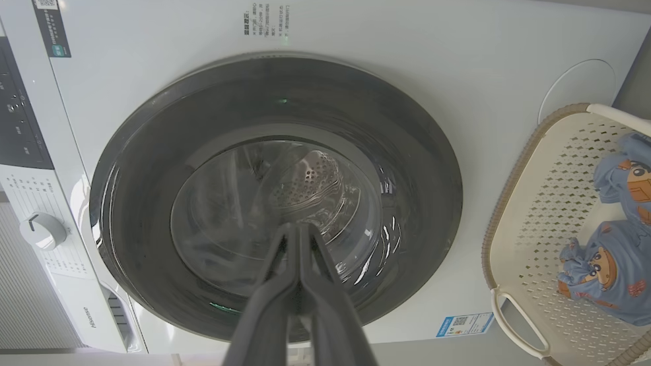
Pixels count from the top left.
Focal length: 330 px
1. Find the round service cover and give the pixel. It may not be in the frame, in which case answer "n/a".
[577, 91]
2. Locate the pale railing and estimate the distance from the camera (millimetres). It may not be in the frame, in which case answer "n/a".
n/a
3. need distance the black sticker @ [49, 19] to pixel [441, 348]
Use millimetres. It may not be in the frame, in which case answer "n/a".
~1052 mm
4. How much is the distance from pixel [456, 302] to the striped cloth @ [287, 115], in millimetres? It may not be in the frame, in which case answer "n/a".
n/a
